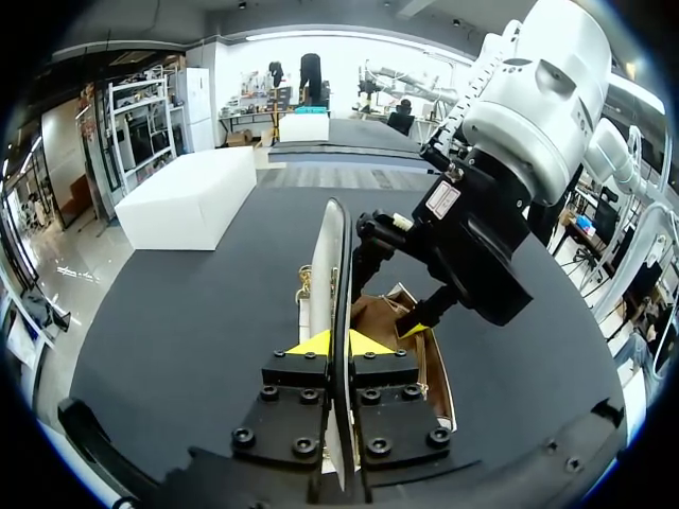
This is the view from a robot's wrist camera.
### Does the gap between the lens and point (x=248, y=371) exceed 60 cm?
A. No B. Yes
A. No

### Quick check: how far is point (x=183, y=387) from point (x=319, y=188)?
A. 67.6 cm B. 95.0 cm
A. 67.6 cm

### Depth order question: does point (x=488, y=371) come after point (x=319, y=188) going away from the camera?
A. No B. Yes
A. No

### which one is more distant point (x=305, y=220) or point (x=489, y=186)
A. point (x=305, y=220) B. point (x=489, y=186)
A. point (x=305, y=220)

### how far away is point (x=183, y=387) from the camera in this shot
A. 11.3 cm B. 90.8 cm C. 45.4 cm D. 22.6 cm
D. 22.6 cm

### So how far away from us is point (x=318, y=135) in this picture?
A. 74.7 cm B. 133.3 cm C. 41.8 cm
B. 133.3 cm

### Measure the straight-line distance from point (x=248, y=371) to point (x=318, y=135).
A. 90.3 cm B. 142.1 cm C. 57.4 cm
B. 142.1 cm

